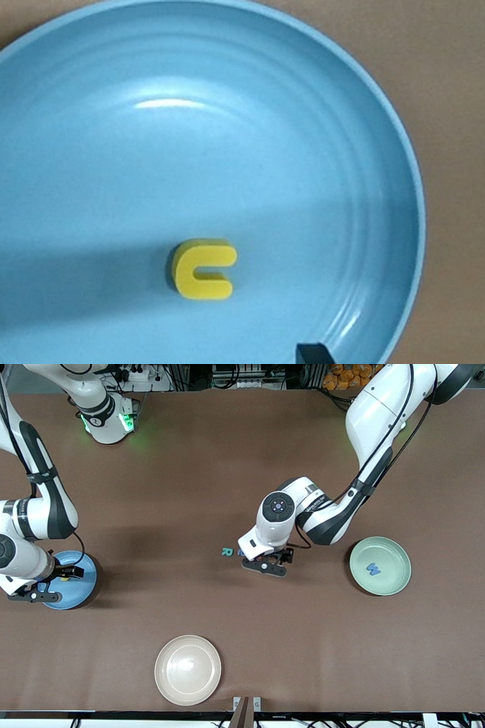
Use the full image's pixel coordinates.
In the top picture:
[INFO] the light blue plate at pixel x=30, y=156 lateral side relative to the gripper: Left.
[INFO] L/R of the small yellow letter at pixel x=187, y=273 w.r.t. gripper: Right.
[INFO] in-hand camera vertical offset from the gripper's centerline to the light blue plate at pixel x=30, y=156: Up 5.0 centimeters.
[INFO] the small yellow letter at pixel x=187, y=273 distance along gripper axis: 6.0 centimeters.
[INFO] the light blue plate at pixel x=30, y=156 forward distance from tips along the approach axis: 5.1 centimeters.
